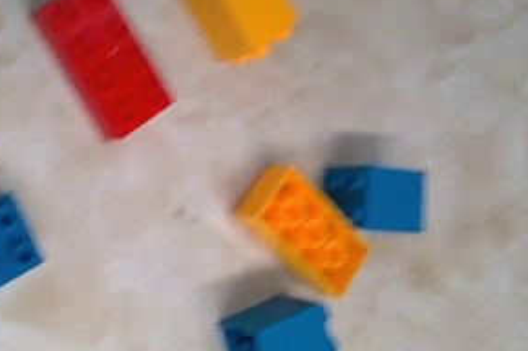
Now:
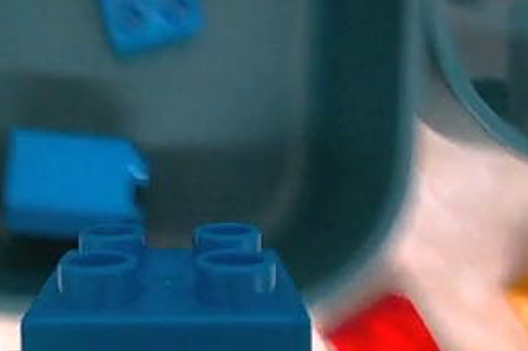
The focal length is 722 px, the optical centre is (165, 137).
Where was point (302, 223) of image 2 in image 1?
out of view
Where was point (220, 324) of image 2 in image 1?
moved
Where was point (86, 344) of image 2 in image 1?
moved
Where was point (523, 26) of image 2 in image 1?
out of view
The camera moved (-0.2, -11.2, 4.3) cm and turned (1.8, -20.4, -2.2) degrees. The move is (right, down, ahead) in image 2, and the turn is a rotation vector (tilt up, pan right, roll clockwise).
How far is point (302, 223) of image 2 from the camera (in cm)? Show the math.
Match in image 1: out of view, so can't triangulate
Estimated depth ~ 25.5 cm
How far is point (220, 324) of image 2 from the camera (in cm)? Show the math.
Match in image 1: it moved, so can't triangulate
Estimated depth ~ 7.5 cm
